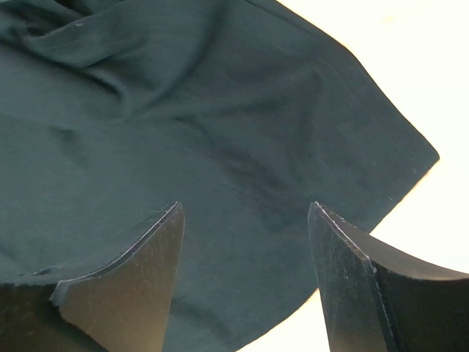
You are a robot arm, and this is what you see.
The black cloth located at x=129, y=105 lies roughly 177 millimeters from the fingertips.
